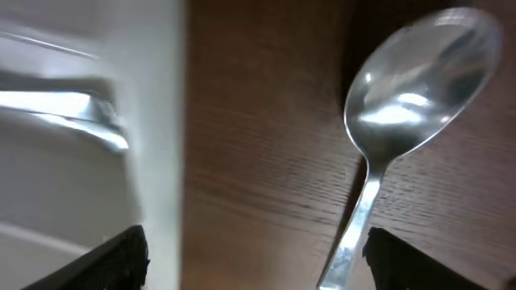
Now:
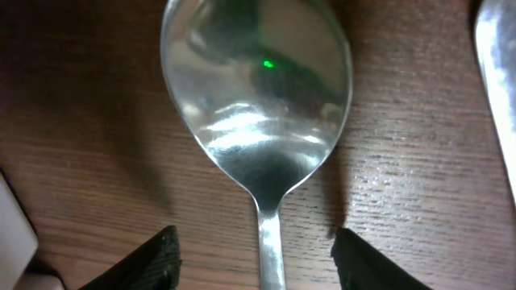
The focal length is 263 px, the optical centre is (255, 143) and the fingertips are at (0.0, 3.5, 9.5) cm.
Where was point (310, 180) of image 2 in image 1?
[414, 151]
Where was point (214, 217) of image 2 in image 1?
[322, 175]
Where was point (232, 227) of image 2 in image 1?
[332, 185]
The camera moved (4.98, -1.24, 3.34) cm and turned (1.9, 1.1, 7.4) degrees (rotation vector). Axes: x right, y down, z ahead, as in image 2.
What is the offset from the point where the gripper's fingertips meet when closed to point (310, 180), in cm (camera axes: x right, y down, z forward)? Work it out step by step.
Match in image 1: (414, 151)
Lens distortion: small
Corrected for the turn = (414, 151) rotated by (-1.9, -1.1, -7.4) degrees = (408, 140)
Disparity in x = 408 - 310 = 98 px
Pixels from centre = 408 - 255 = 153 px
Depth = (focal length * move right - pixels from centre * move ahead) / disparity = (263 * 4.98 - 153 * 3.34) / 98 = (1309.74 - 511.02) / 98 = 798.72 / 98 = 8.2 cm
Right of the camera = (x - centre x) * depth / focal length = (310 - 255) * 8.2 / 263 = 1.7 cm
Down from the camera = (y - centre y) * depth / focal length = (180 - 143) * 8.2 / 263 = 1.2 cm
From the fingertips = (right, down, depth) - fingertips = (1.7, 1.2, 8.2) - (0.0, 3.5, 9.5) = (1.7, -2.3, -1.3) cm
Between the fingers? no
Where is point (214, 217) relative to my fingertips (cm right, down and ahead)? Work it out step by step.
Match in image 1: (322, 175)
Lens distortion: small
Corrected for the turn = (322, 175) rotated by (-1.9, -1.1, -7.4) degrees = (321, 175)
Disparity in x = 321 - 214 = 107 px
Pixels from centre = 321 - 255 = 66 px
Depth = (focal length * move right - pixels from centre * move ahead) / disparity = (263 * 4.98 - 66 * 3.34) / 107 = (1309.74 - 220.44) / 107 = 1089.3 / 107 = 10.2 cm
Right of the camera = (x - centre x) * depth / focal length = (214 - 255) * 10.2 / 263 = -1.6 cm
Down from the camera = (y - centre y) * depth / focal length = (217 - 143) * 10.2 / 263 = 2.9 cm
From the fingertips = (right, down, depth) - fingertips = (-1.6, 2.9, 10.2) - (0.0, 3.5, 9.5) = (-1.6, -0.6, 0.7) cm
Between the fingers? maybe
